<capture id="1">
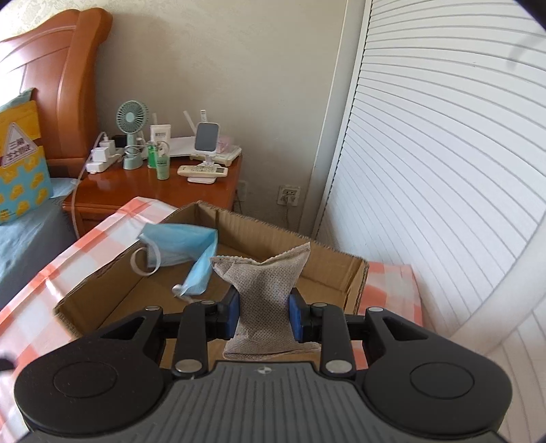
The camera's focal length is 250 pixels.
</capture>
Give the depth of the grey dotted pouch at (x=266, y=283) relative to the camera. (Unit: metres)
0.133 m.
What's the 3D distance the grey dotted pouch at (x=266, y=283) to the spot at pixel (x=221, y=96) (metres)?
0.830 m.
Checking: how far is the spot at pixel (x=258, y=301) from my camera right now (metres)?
0.131 m.
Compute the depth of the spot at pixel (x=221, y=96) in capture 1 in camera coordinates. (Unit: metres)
0.780 m.
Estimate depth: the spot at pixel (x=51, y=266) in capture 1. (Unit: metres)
0.307 m.
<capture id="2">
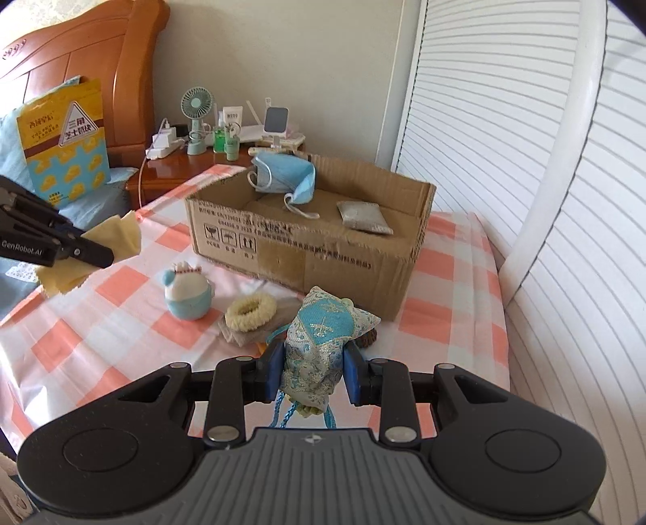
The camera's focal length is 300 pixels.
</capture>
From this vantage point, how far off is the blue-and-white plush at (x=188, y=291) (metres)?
0.259 m.
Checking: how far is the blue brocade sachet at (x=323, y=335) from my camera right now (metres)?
0.133 m.
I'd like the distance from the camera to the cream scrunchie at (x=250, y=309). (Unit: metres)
0.270 m.
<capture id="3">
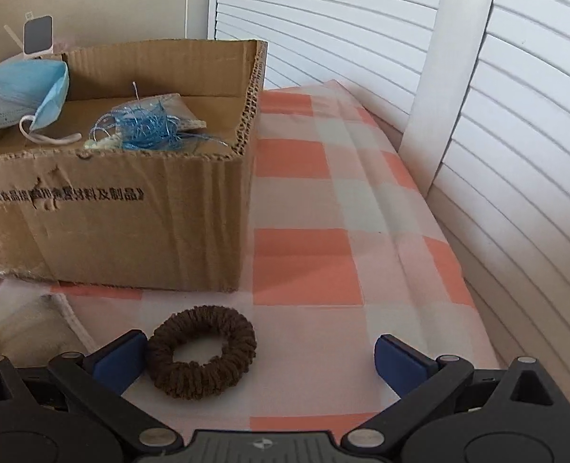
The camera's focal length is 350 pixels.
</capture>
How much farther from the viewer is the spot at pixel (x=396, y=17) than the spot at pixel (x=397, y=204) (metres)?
0.080 m.
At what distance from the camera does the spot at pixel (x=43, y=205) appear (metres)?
0.124 m.
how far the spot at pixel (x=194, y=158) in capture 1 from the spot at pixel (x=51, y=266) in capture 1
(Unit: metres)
0.567 m.
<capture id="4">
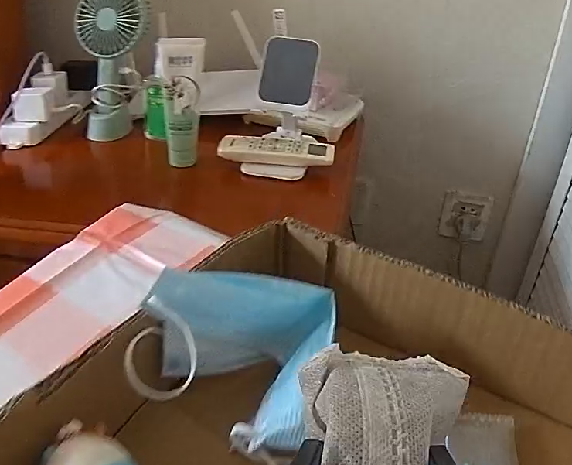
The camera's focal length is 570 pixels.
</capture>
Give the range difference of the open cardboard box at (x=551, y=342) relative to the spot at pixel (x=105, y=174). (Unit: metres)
-0.401 m.
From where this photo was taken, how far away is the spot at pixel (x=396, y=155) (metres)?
0.950 m.
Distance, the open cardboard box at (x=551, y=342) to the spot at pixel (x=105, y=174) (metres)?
0.556 m.
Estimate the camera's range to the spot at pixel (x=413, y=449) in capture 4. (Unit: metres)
0.117 m.
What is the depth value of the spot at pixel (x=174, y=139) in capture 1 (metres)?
0.801 m.
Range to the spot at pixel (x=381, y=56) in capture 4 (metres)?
0.865 m.
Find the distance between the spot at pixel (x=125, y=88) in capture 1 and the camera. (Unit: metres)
0.721 m.
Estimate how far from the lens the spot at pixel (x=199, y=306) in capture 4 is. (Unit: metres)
0.275 m.
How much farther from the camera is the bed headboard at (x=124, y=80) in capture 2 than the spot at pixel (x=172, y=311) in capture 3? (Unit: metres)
0.491 m.
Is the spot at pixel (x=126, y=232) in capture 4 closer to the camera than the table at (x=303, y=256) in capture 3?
No.
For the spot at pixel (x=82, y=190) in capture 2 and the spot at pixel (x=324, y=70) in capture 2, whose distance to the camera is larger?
The spot at pixel (x=324, y=70) in capture 2.
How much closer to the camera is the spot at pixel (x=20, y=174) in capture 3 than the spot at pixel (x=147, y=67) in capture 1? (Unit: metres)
0.574 m.
